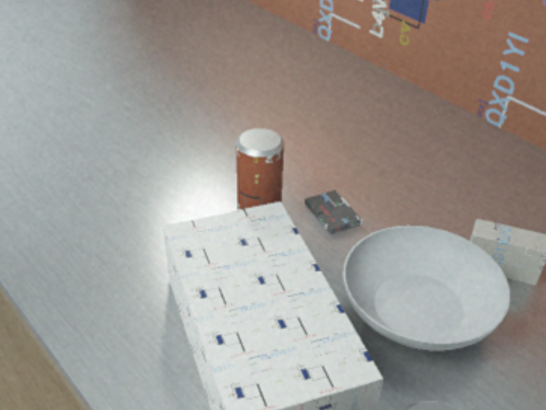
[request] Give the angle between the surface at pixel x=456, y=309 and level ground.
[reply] about 2 degrees
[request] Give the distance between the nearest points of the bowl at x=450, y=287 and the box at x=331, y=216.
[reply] about 2.7 in
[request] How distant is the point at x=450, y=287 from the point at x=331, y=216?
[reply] about 6.8 in
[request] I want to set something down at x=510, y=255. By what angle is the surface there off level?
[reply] about 90 degrees
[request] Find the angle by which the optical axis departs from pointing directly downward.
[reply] about 52 degrees
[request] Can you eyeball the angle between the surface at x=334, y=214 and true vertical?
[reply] about 90 degrees
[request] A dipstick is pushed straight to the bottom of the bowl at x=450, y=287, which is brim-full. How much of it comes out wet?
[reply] about 1.6 in
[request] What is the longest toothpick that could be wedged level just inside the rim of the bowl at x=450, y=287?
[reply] about 6.6 in
